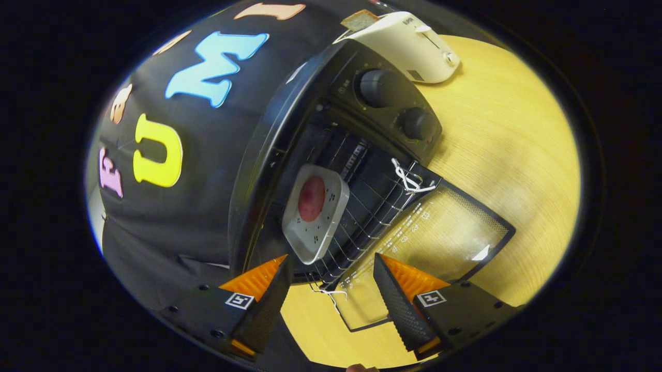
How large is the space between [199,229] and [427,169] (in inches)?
35.32

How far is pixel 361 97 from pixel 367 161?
0.15m

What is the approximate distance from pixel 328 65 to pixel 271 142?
74 mm

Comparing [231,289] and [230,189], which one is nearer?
[231,289]

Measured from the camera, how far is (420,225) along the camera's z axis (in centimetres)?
19.1

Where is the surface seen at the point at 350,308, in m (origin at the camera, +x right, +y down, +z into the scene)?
(0.025, 0.233, 0.208)

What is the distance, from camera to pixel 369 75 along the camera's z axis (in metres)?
0.10

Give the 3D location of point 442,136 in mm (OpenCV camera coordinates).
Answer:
(156, -87, 195)

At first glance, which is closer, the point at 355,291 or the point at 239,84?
the point at 355,291

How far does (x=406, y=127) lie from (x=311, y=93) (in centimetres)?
9.4

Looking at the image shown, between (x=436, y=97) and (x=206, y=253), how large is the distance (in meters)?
1.17

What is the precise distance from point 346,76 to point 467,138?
18.7 cm

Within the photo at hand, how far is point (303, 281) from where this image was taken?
0.732 ft

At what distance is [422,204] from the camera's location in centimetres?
19.8

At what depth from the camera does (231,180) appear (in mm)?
550

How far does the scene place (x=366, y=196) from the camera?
0.24m

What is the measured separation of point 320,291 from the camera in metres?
0.21

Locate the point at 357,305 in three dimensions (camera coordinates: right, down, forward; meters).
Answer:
(0.035, 0.220, 0.203)

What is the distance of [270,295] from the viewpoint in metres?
0.08

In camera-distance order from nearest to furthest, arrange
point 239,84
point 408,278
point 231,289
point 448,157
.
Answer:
point 231,289 → point 408,278 → point 448,157 → point 239,84

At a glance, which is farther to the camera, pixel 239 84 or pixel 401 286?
pixel 239 84

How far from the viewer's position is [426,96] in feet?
0.74

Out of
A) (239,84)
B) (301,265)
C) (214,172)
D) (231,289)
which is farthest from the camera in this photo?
(214,172)
